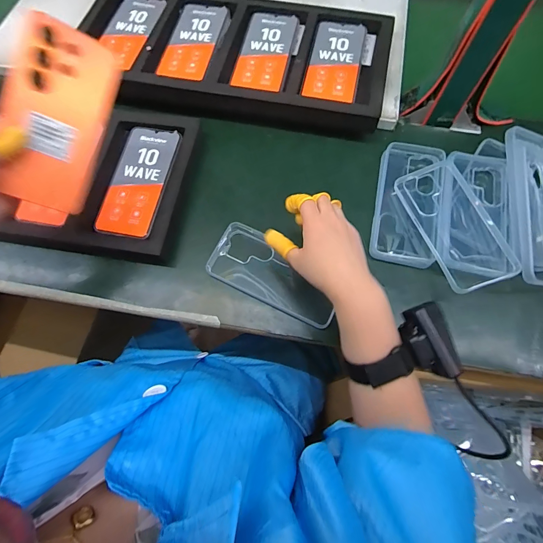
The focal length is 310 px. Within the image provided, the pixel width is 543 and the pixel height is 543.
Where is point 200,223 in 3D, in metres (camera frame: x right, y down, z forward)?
(-0.095, -0.063, 0.422)

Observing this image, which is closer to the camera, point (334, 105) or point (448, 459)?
point (448, 459)

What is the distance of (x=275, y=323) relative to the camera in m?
0.387

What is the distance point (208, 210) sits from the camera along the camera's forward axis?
1.403 ft

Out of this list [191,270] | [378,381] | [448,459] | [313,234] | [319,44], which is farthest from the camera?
[319,44]

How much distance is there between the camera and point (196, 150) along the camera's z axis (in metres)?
0.458

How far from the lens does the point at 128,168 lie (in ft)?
1.461

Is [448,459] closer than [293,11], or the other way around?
[448,459]

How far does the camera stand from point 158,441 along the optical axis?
9.24 inches

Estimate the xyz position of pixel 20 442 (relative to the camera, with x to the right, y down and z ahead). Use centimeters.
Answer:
(-15.4, 10.5, 18.9)

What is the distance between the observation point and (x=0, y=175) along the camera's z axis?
303 millimetres

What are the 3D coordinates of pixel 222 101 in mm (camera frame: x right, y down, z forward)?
(-71, -243, 456)

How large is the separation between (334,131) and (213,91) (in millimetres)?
184

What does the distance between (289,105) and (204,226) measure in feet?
0.683

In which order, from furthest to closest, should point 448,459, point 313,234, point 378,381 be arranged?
point 313,234 → point 378,381 → point 448,459

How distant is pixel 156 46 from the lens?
1.630ft

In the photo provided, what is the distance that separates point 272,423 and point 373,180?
34.5cm

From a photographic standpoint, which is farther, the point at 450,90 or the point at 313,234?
the point at 450,90

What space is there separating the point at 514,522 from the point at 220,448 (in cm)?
39.7

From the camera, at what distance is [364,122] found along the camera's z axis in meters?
0.441

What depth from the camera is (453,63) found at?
1.322 ft

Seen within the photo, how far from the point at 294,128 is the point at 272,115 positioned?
0.040 m

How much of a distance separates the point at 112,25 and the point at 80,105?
0.322 metres
